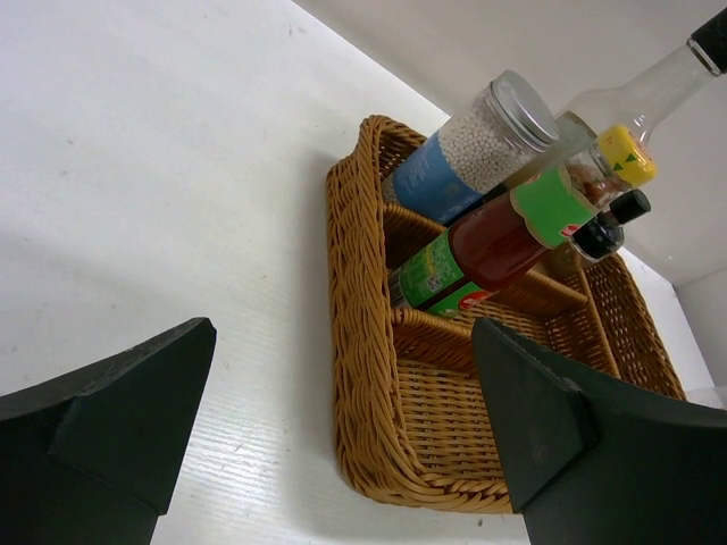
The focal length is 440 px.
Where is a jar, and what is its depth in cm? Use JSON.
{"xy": [489, 141], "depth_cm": 28.5}
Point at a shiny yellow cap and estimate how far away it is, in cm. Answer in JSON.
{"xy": [629, 159], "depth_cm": 21.1}
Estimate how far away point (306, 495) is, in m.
0.245
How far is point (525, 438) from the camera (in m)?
0.104
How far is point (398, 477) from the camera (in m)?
0.213
